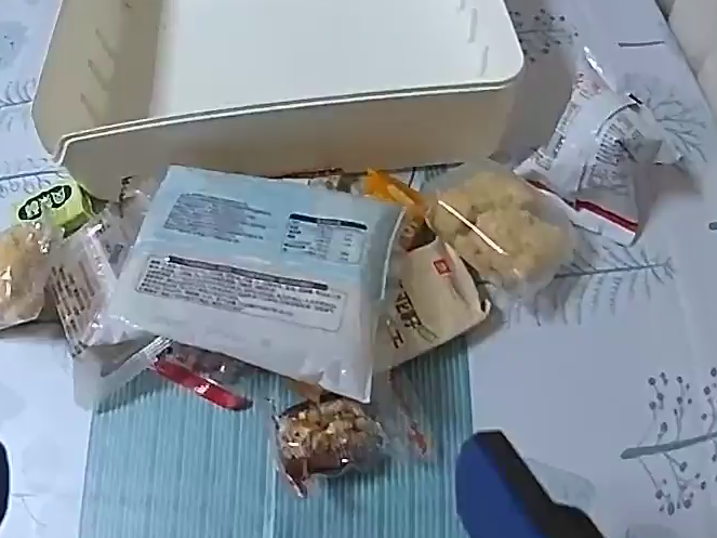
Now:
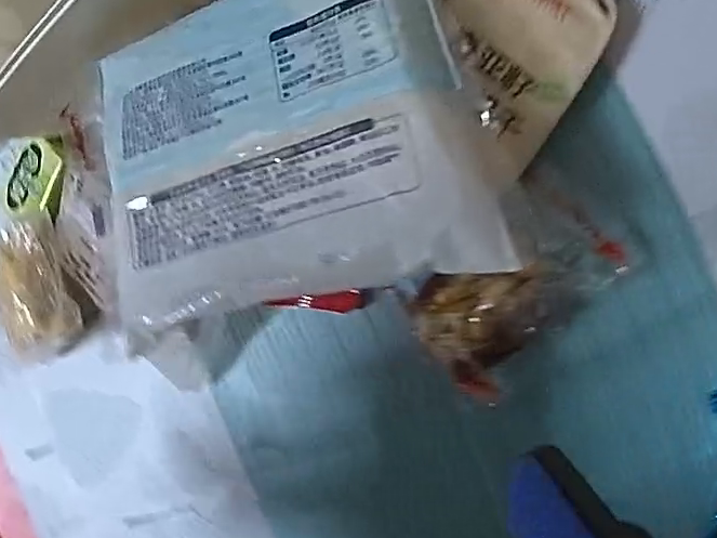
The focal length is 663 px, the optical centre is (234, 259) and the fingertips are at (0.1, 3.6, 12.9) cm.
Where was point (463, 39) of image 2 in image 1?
[396, 279]
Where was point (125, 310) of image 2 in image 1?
[110, 311]
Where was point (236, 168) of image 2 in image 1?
[234, 270]
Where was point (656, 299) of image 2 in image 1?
[432, 489]
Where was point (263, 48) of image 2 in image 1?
[284, 218]
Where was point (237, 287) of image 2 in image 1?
[203, 331]
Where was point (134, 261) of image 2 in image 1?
[137, 285]
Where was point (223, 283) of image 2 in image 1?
[195, 324]
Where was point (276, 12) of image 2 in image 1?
[303, 205]
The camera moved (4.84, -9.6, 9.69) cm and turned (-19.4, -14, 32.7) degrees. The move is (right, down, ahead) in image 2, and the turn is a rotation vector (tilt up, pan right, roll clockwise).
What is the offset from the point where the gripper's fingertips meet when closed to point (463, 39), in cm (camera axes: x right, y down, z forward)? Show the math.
Same point in image 1: (396, 279)
Lens distortion: too large to triangulate
Estimated depth ≈ 20.8 cm
Right of the camera ≈ 7.8 cm
Down from the camera ≈ -7.5 cm
From the fingertips = (right, down, depth) - fingertips = (7.8, -7.5, 20.8) - (0.1, 3.6, 12.9) = (7.7, -11.1, 7.9) cm
Between the fingers? no
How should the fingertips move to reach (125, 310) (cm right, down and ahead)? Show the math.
Same point in image 1: (110, 311)
Lens distortion: small
With the camera's turn undone = (110, 311) rotated by (19.4, 14, -32.7) degrees = (250, 109)
Disparity in y = 109 - 310 = -201 px
Pixels from centre = 109 - 259 = -150 px
Depth = (focal length · move down - pixels from centre · move ahead) / disparity = (663 · (-9.6) - (-150) · 9.69) / (-201) = (-6364.8 - (-1453.5)) / (-201) = -4911.3 / (-201) = 24.4 cm
Right of the camera = (x - centre x) · depth / focal length = (125 - 234) · 24.4 / 663 = -4.0 cm
Down from the camera = (y - centre y) · depth / focal length = (310 - 259) · 24.4 / 663 = 1.9 cm
From the fingertips = (right, down, depth) - fingertips = (-4.0, 1.9, 24.4) - (0.1, 3.6, 12.9) = (-4.1, -1.7, 11.5) cm
Between the fingers? no
